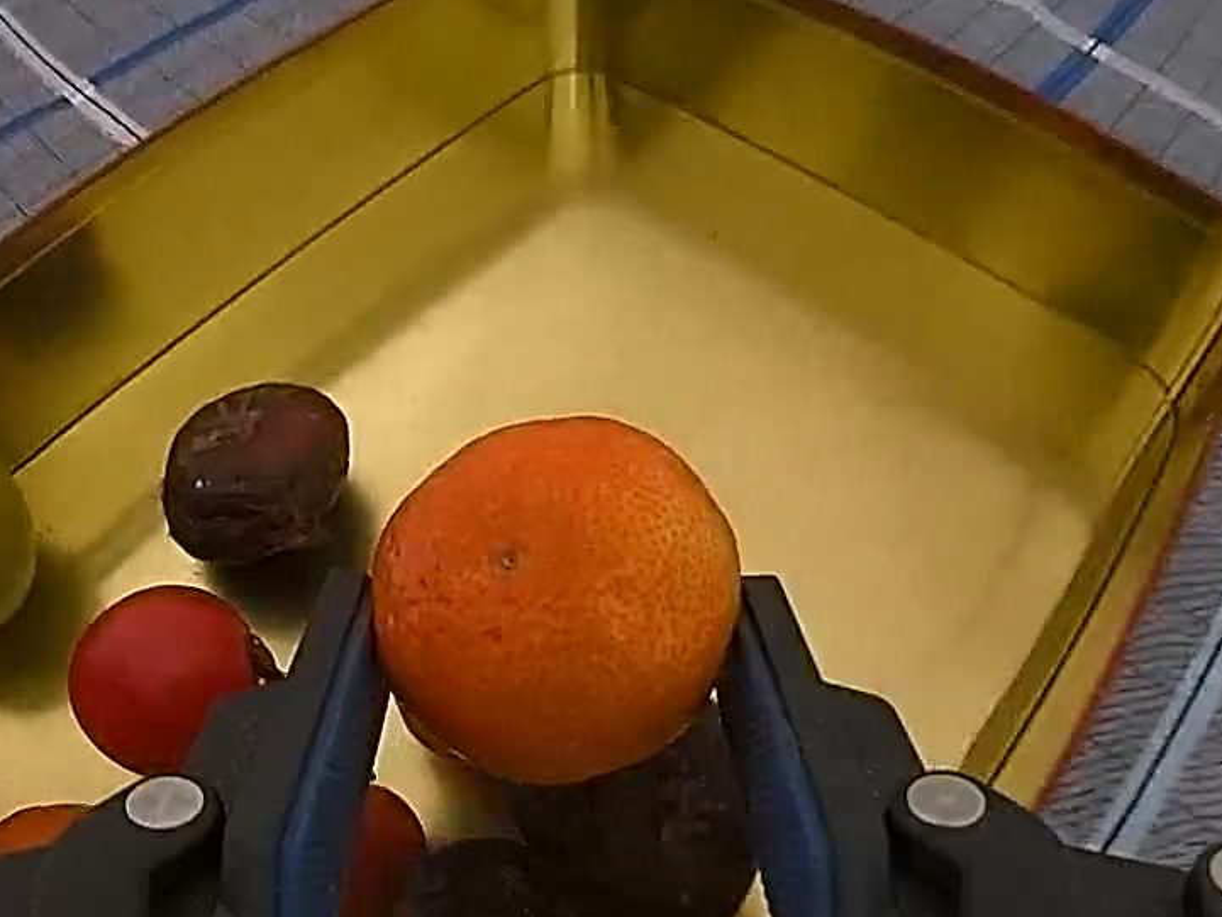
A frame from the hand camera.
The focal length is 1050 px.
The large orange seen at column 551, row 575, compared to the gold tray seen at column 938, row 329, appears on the left side in the image.
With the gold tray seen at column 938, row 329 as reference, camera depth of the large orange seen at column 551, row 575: closer.
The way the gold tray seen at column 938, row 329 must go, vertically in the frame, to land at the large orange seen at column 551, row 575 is down.
